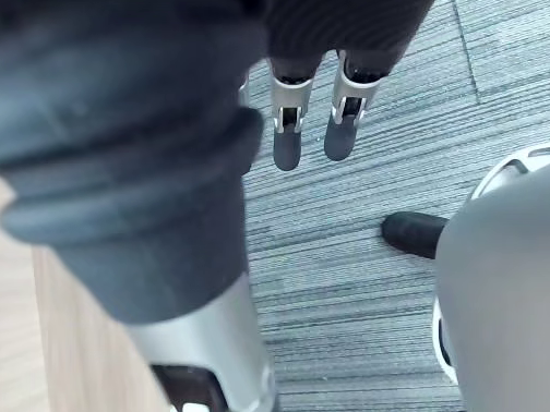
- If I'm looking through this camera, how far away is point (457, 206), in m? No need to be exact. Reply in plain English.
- I'd estimate 0.55 metres.
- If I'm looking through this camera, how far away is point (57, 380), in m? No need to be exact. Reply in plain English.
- I'd estimate 0.67 metres.
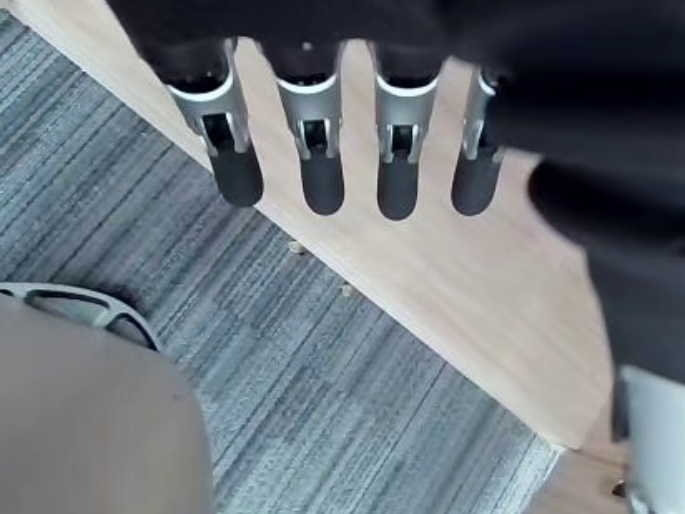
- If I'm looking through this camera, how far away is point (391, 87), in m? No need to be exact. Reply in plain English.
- I'd estimate 0.14 metres.
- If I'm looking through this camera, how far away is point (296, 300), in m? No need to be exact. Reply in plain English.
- I'd estimate 0.62 metres.
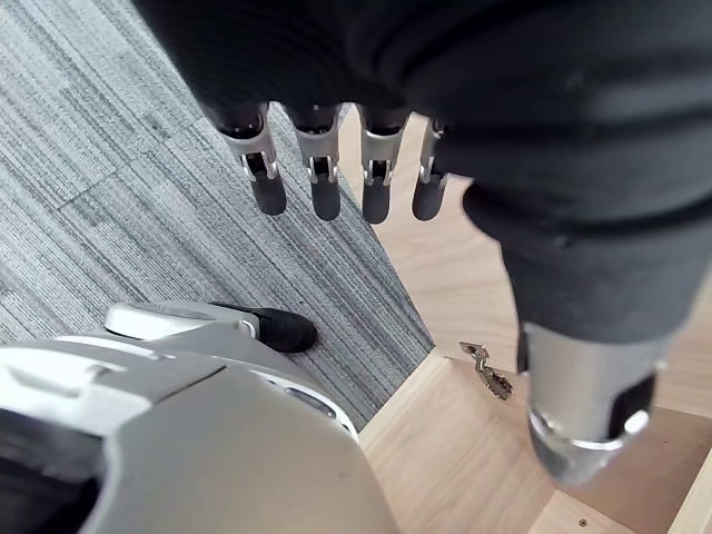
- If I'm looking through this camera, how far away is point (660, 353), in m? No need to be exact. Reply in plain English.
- I'd estimate 0.05 metres.
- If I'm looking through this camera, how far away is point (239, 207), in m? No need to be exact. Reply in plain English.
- I'd estimate 0.57 metres.
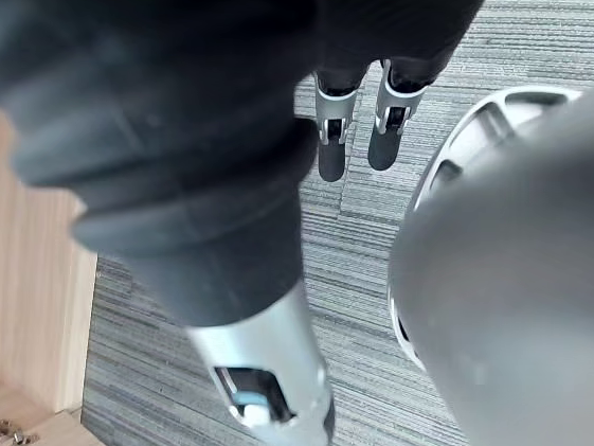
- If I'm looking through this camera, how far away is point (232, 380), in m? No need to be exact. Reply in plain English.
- I'd estimate 0.06 metres.
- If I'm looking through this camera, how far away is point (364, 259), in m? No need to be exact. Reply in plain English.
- I'd estimate 0.57 metres.
